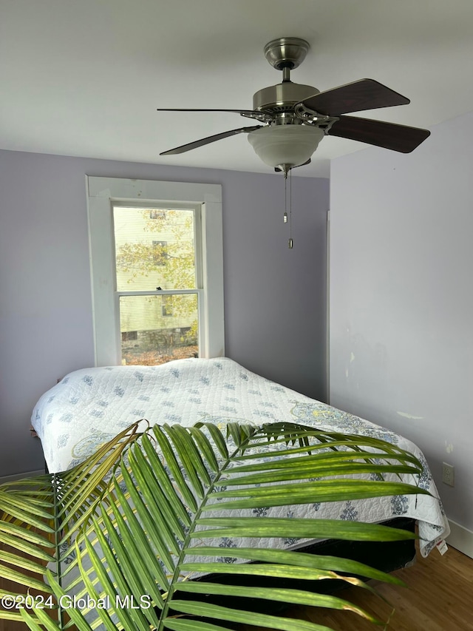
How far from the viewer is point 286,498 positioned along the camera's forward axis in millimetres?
553

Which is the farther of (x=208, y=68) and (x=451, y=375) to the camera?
(x=451, y=375)

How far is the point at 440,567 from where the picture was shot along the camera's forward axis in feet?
7.94

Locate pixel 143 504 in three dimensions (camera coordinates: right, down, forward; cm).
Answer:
(-13, 27, 67)

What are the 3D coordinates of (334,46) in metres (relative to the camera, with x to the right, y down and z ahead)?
(0.35, -0.96, 1.71)

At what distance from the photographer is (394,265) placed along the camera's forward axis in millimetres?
3010

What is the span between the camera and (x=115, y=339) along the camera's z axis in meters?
3.46

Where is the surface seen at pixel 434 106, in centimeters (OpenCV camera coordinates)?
(98, -103, 236)

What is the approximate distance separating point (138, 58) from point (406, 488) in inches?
70.6

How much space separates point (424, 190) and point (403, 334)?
866mm

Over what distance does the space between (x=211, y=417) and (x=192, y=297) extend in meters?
1.33

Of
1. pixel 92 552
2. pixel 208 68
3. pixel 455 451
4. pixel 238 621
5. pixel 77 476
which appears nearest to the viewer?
pixel 238 621

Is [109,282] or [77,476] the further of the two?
[109,282]

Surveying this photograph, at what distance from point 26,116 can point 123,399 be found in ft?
5.45

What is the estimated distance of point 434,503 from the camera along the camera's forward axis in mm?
2141

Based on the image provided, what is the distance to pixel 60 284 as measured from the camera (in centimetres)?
328

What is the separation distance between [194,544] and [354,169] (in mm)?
2598

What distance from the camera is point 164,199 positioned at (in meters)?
3.53

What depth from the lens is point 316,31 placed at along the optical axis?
160 cm

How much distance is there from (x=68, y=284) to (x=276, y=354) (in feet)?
5.82

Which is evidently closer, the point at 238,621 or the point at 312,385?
the point at 238,621

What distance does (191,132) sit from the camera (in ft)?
8.86

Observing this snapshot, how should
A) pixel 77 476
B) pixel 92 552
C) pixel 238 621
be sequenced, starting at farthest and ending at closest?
pixel 77 476
pixel 92 552
pixel 238 621
